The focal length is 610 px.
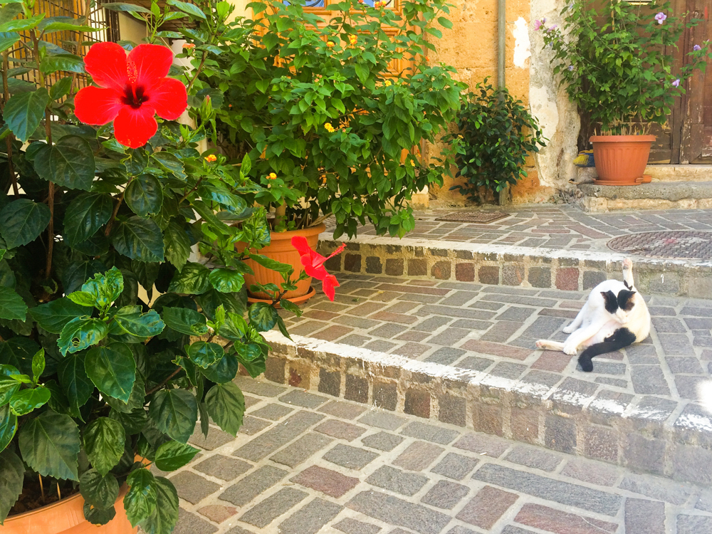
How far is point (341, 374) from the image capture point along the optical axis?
3.17m

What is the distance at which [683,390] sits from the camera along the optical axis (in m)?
2.58

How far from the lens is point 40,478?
1.31 meters

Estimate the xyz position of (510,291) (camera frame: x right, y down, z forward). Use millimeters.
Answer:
(1061, 169, 4230)

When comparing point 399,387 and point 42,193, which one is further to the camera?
point 399,387

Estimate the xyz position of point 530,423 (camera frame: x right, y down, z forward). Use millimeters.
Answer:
(746, 667, 2623)

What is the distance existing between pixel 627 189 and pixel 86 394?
5750 mm

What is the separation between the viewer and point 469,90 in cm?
655

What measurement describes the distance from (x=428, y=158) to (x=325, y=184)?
2.92m

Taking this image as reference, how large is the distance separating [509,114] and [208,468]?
500 centimetres

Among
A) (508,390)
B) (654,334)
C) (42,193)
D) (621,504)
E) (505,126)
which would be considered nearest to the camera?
(42,193)

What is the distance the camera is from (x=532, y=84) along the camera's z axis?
650 cm

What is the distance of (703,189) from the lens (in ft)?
19.0

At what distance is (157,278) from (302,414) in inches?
69.9

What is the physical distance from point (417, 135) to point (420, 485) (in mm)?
2168

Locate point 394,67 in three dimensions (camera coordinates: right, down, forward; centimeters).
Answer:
(38, -198, 613)

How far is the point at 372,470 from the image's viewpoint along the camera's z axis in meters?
2.47

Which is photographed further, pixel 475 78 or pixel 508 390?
pixel 475 78

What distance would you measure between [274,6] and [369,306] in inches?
77.2

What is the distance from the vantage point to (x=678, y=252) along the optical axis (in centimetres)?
408

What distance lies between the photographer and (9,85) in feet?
3.77

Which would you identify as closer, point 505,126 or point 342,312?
point 342,312

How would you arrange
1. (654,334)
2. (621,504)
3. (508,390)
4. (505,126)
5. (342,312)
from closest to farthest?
(621,504)
(508,390)
(654,334)
(342,312)
(505,126)
